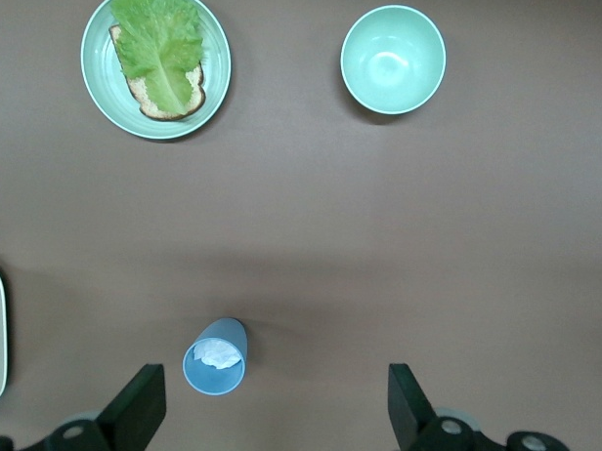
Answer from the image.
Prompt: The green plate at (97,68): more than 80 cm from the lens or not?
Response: No.

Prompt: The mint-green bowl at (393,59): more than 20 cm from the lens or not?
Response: Yes.

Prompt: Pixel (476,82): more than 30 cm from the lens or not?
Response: Yes.

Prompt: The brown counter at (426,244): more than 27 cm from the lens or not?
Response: Yes.

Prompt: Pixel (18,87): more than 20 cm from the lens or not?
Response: Yes.

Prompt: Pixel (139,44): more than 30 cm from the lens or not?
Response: Yes.

